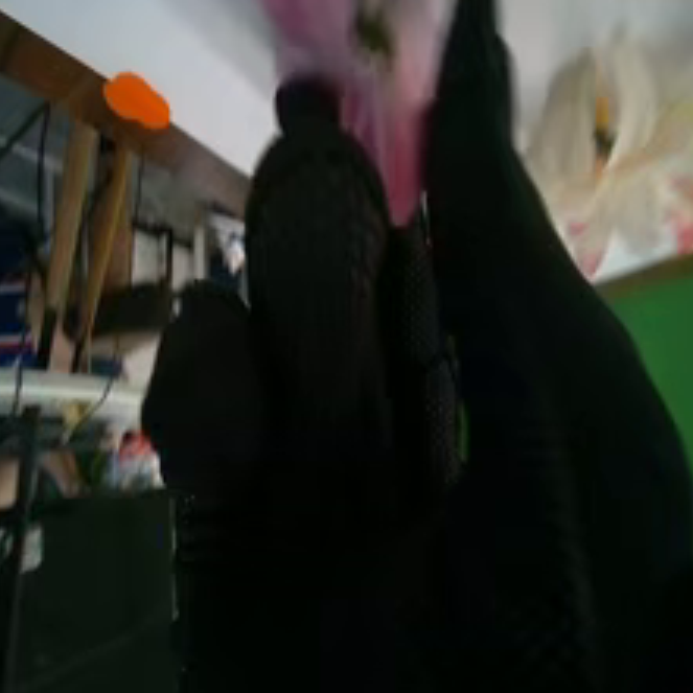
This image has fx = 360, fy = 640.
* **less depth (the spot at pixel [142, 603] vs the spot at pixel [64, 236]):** The spot at pixel [64, 236].
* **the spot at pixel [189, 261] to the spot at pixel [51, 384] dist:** 181.9 centimeters.
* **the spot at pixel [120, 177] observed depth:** 91.7 centimeters.
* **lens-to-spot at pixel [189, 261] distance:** 215.3 centimeters.
